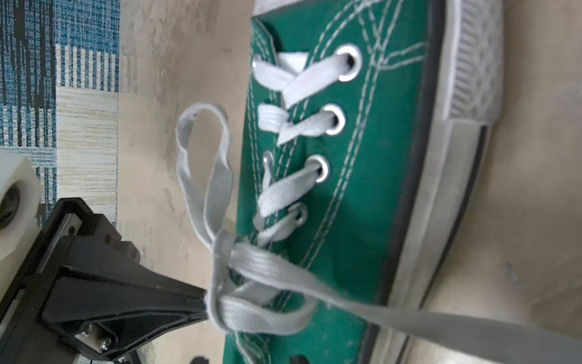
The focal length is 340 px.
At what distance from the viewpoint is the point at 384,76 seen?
0.099 meters

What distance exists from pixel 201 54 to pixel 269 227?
209 mm

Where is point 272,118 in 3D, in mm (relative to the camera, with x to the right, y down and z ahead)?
(-8, -21, 121)

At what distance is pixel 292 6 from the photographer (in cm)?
11.5

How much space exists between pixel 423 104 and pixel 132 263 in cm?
15.7

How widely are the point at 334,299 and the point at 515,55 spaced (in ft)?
0.266

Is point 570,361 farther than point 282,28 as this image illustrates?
No

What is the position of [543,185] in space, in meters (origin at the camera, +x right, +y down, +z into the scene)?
(0.065, 0.001, 0.098)

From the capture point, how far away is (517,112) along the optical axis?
0.103 m

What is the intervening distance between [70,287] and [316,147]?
0.141 metres

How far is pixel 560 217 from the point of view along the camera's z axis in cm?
9.6

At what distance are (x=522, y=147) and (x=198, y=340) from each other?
0.281 meters

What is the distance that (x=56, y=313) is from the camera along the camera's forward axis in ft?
0.488

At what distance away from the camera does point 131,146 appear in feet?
1.629

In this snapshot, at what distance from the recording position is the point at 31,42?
54.7 cm

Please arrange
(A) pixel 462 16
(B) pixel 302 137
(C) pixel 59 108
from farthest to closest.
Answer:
(C) pixel 59 108
(B) pixel 302 137
(A) pixel 462 16

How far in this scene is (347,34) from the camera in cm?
10.1

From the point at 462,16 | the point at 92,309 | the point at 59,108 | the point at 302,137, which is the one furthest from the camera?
the point at 59,108

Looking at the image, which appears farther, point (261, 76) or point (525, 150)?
point (261, 76)

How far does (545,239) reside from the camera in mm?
98

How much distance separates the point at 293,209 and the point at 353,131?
0.107ft

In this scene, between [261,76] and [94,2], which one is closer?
[261,76]

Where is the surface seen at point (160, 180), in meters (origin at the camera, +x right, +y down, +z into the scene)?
(-0.154, -0.001, 0.380)
